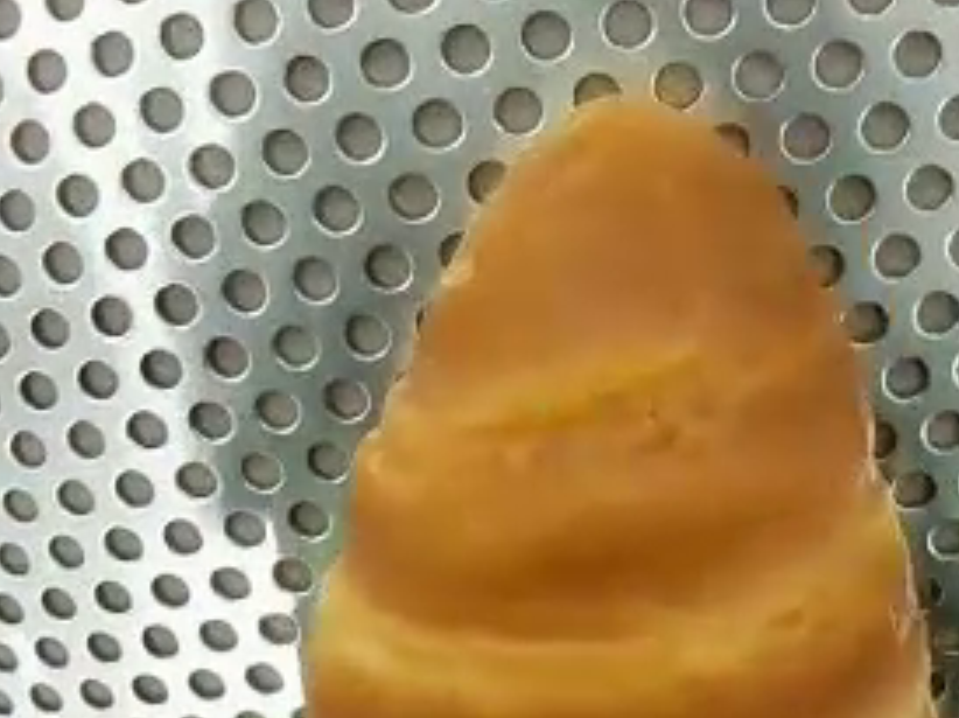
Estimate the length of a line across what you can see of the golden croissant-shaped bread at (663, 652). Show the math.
Actual span ≈ 5.8 cm
Opposite edges: (314, 628), (925, 671)
Span in the image = √((925 − 314)² + (671 − 628)²) = 613 px
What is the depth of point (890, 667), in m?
0.112
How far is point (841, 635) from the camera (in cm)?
10.7
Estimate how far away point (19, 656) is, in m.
0.149
